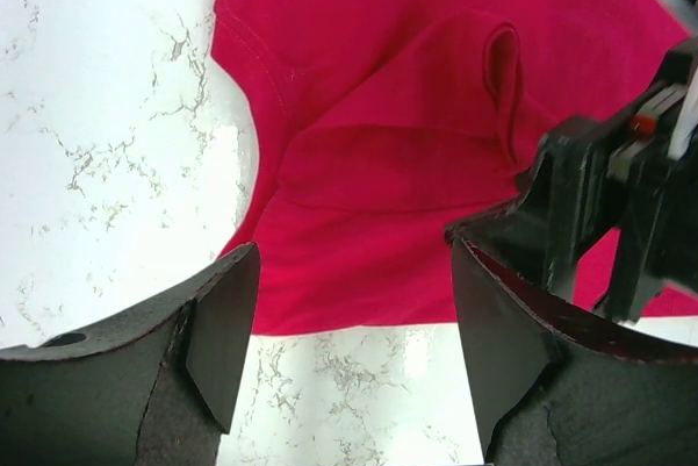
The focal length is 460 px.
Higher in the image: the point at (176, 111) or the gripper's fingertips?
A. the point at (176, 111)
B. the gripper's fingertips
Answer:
A
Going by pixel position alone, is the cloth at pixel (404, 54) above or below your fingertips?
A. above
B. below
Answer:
A
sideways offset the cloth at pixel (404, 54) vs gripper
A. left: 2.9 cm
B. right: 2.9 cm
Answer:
B
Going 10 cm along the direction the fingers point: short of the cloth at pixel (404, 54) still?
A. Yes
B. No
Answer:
A
